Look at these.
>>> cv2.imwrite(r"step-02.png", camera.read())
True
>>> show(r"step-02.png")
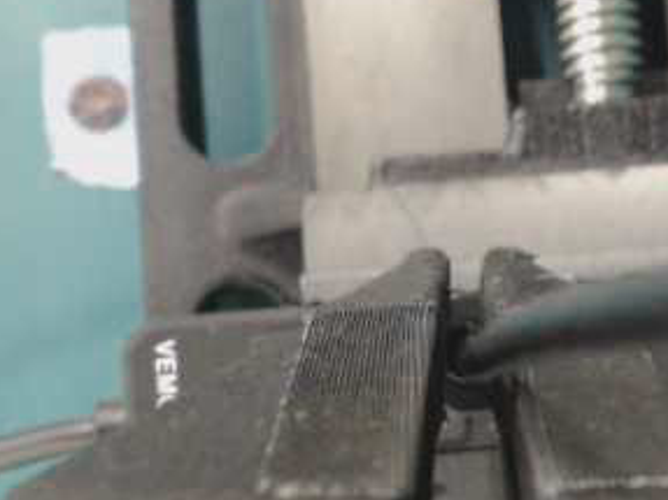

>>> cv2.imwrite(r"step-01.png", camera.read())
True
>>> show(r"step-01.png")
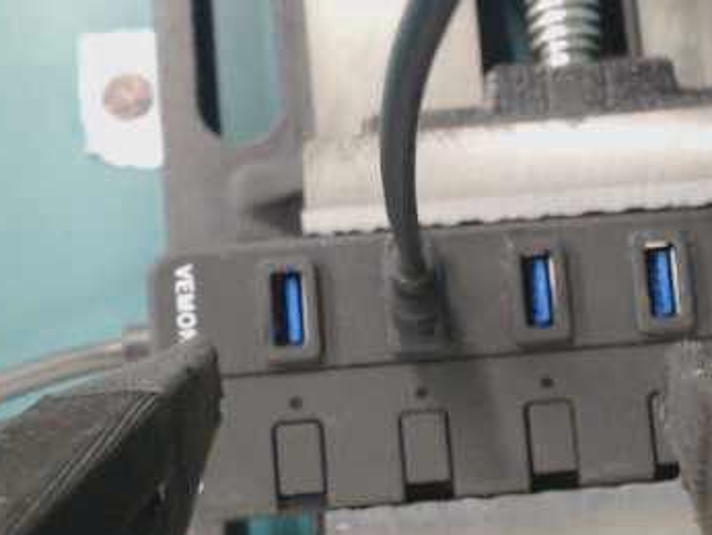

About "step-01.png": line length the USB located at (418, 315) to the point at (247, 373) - 3.1 cm
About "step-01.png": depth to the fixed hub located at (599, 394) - 21.7 cm
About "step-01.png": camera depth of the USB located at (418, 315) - 20.9 cm
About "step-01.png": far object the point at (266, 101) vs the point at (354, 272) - the point at (266, 101)
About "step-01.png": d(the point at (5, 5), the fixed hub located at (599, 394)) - 15.7 cm
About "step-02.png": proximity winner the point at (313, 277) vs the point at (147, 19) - the point at (313, 277)
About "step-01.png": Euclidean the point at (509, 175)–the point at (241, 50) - 8.7 cm
